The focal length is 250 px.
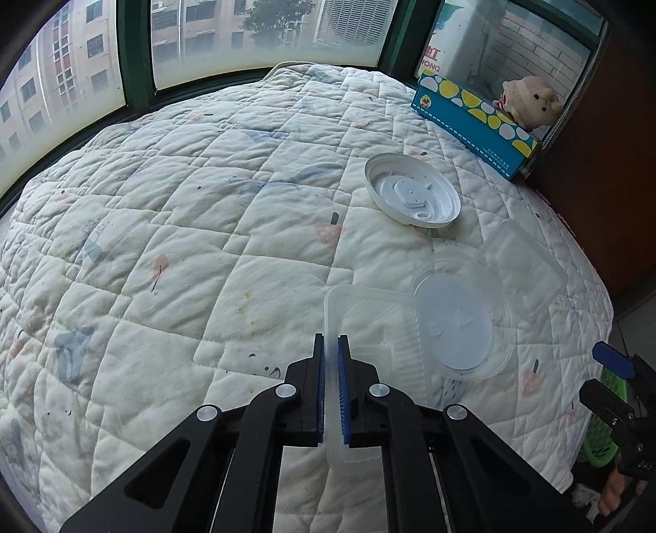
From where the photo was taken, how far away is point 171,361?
0.394ft

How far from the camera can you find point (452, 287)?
7.00 inches

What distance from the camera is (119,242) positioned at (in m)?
0.149

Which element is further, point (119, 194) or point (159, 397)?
point (119, 194)

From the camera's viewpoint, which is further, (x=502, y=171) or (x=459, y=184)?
(x=502, y=171)

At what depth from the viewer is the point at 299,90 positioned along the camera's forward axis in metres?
0.330

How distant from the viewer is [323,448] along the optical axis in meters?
0.112

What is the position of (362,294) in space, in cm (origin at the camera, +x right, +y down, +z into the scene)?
(2.3, 1.0, 16.1)

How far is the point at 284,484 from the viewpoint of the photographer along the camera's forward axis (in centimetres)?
9.9

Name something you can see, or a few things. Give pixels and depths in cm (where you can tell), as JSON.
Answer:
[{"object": "white quilt", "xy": [204, 245], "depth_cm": 16.1}, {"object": "clear rectangular plastic tray", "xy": [369, 323]}, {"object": "clear round lid", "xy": [458, 328]}, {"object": "white round lid", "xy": [412, 196], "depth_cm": 21.5}]

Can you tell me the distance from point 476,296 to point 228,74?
0.529 metres

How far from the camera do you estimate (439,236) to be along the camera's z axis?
0.203 m

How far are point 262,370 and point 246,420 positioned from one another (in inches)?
2.71

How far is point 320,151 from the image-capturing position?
240mm

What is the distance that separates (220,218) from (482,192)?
297 millimetres

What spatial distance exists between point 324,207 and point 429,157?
17.9 cm

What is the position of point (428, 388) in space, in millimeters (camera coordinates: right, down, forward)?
(62, 68, 137)

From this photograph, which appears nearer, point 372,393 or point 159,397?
point 372,393
